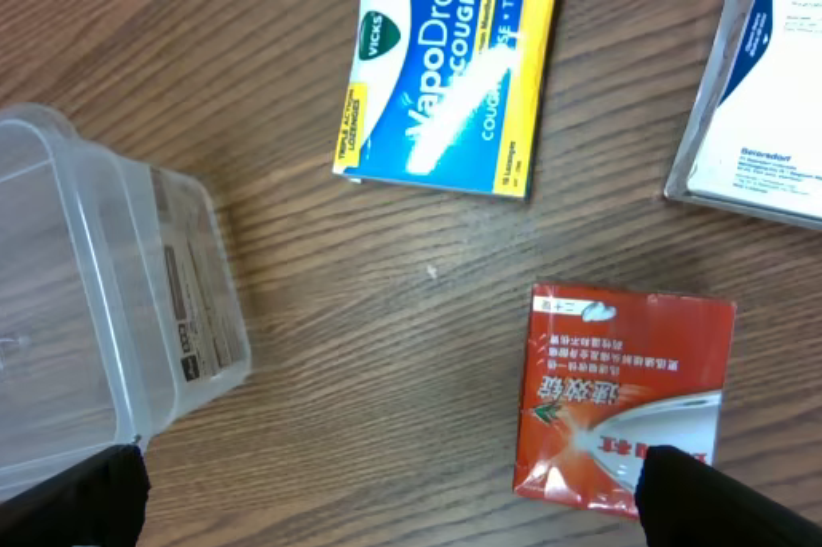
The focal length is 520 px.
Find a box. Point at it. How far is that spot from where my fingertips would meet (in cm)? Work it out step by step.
Where the fingertips would meet: pixel (383, 475), depth ~ 9.5 cm
Box: pixel (629, 350), depth ~ 19.4 cm
Ahead = object depth - fingertip depth = 19.4 - 9.5 = 9.9 cm
Right of the fingertips ~ 9.2 cm
Down from the fingertips ~ -1.0 cm
Straight-line distance = sqrt(ahead**2 + right**2 + down**2) = sqrt(9.9**2 + 9.2**2 + (-1.0)**2) = 13.6 cm
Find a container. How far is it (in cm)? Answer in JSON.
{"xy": [61, 321], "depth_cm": 30.3}
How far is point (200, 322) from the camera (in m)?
0.219
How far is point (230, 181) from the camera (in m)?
0.268
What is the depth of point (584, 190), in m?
0.221
